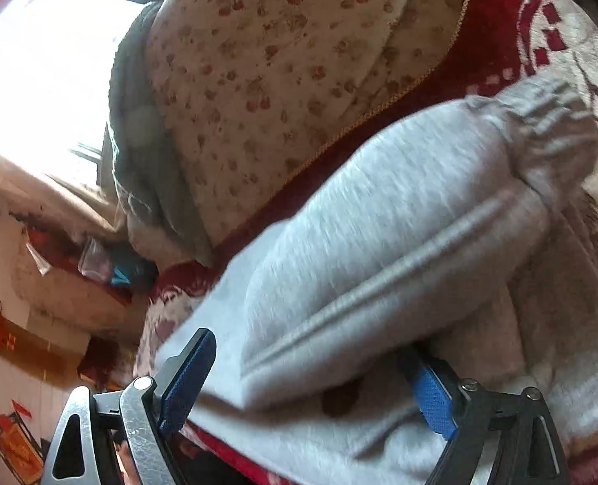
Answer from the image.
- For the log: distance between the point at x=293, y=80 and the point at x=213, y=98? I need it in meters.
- Around 0.181 meters
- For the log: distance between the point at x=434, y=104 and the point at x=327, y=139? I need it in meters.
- Around 0.186 meters
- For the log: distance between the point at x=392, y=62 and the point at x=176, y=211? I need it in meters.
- Around 0.596 meters
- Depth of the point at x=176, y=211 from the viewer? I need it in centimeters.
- Around 61.4 centimeters
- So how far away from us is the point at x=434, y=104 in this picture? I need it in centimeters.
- Around 24.8 centimeters
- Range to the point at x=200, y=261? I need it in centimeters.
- Around 69.2 centimeters
